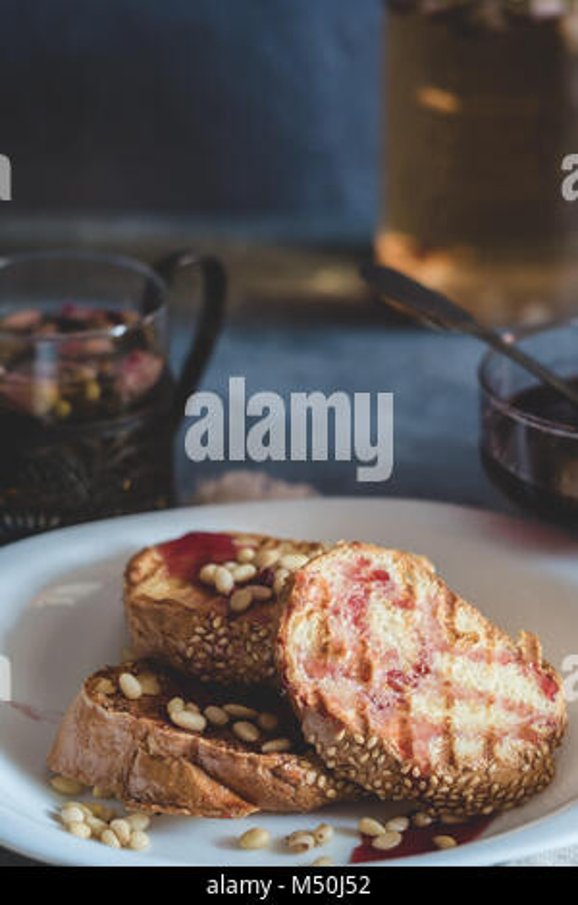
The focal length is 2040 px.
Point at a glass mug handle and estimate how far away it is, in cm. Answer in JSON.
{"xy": [205, 318], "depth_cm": 84.0}
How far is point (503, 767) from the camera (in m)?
0.635
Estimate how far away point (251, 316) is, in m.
1.060
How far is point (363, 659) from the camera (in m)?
0.651
